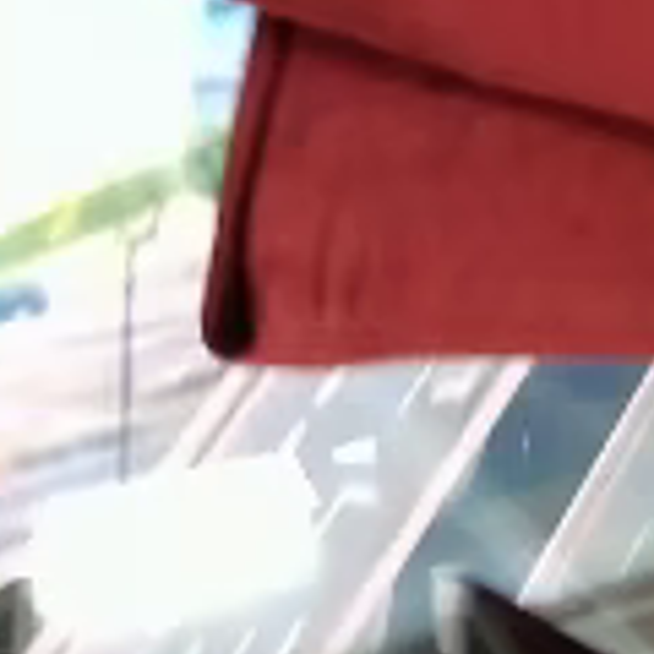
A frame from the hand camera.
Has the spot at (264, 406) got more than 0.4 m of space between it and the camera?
no
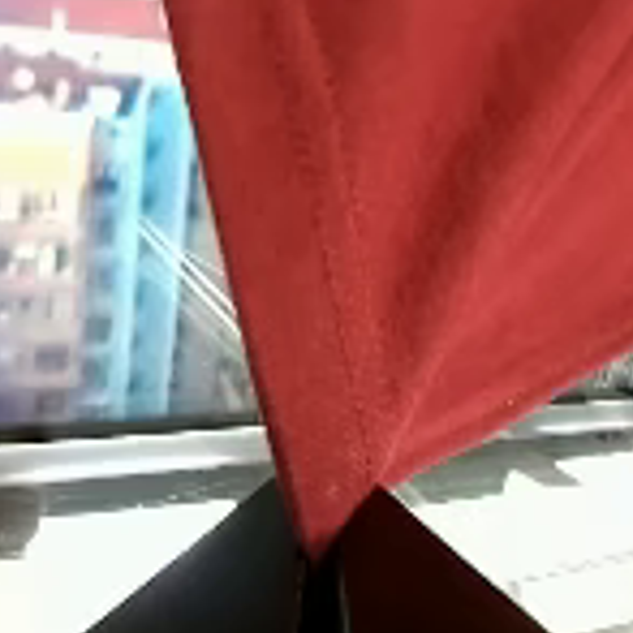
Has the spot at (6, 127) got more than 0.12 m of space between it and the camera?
yes
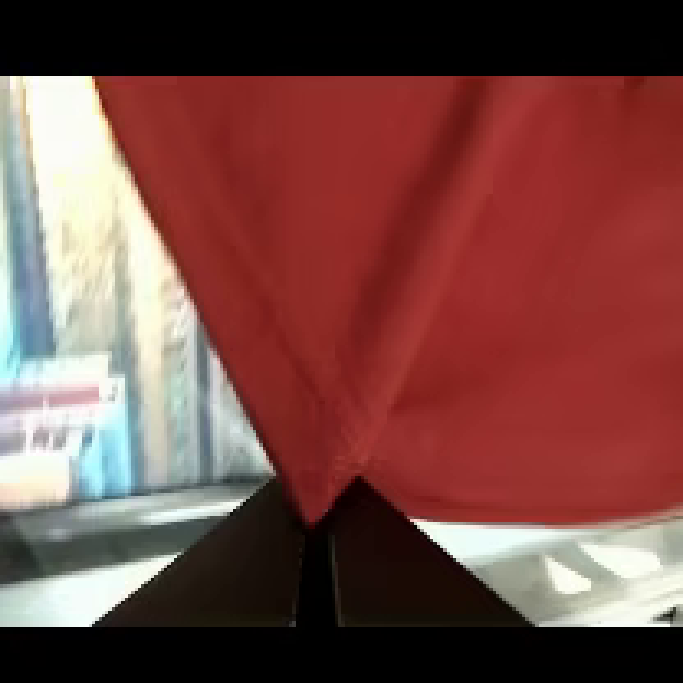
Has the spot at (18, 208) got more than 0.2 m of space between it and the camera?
yes
